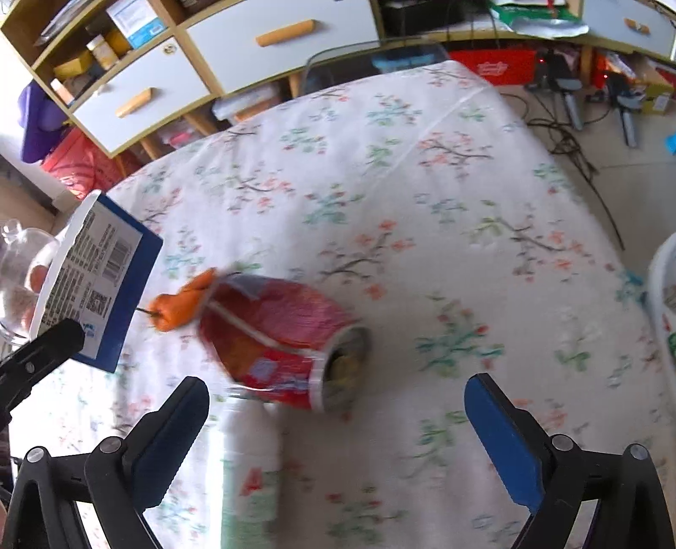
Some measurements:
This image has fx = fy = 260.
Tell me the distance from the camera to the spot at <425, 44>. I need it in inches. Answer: The spot at <425, 44> sits about 19.7 inches away.
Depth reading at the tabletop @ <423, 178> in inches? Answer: About 7.6 inches.
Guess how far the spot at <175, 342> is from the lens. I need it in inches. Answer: Roughly 8.0 inches.
